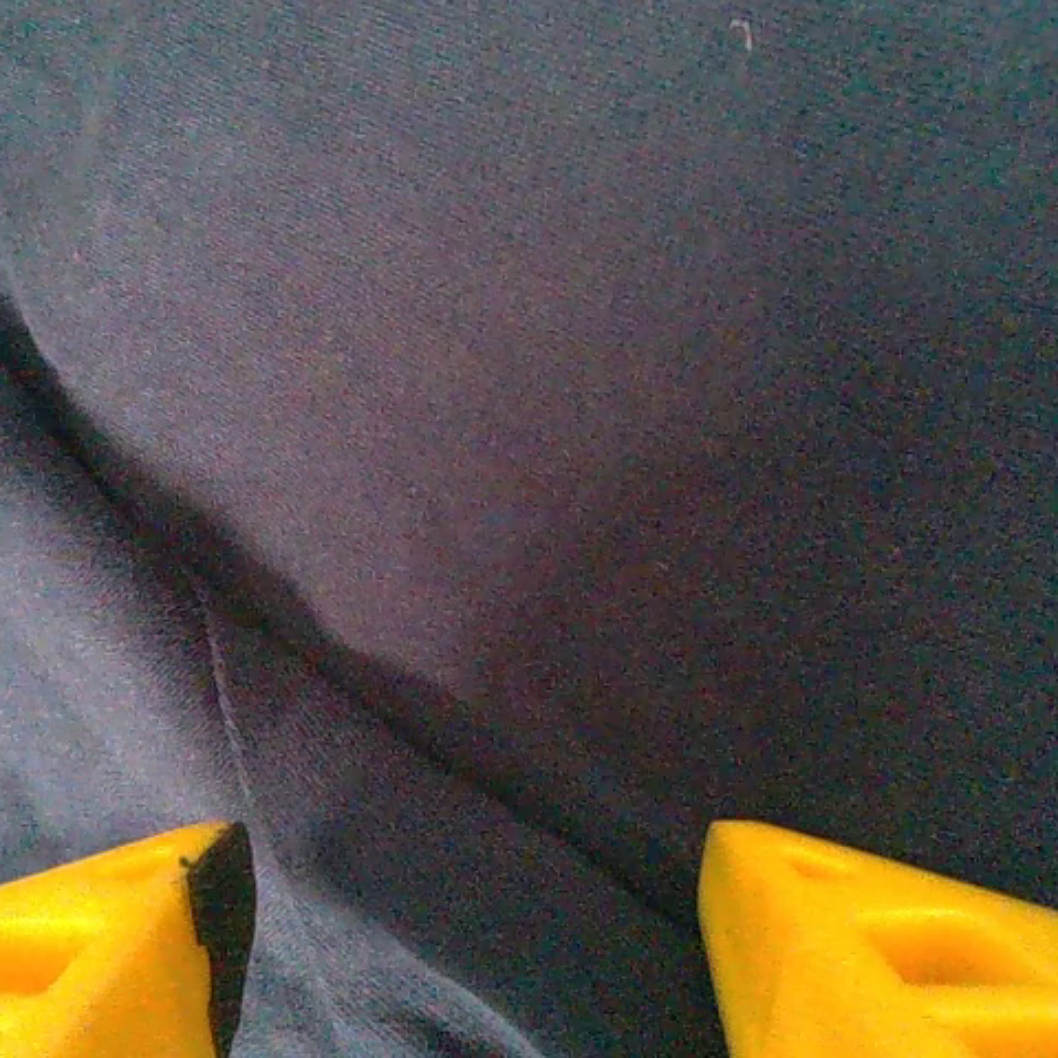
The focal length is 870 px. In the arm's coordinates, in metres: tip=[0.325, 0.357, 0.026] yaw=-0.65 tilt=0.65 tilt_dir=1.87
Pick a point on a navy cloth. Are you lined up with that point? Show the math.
Navy cloth: at (474, 452)
Where the gripper would land if it went straight down: (538, 819)
Gap right in the picture ≈ -0.009 m
Gap up in the picture ≈ 0.045 m
Picture right, in the arm's axes = (cos(yaw), sin(yaw)) = (cos(-0.65), sin(-0.65)) = (0.796, -0.605)
Picture up, in the arm's axes = (-sin(yaw), cos(yaw)) = (0.605, 0.796)
Move = gap right · picture right + gap up · picture up = -0.009 · (0.796, -0.605) + 0.045 · (0.605, 0.796) = (0.020, 0.041) m
New position = tip + move = (0.325, 0.357) + (0.020, 0.041) = (0.345, 0.398) m
Distance to move = √(0.020² + 0.041²) = 0.046 m
Lined up (within 0.02 m)? 0.046 ≥ 0.02, so no
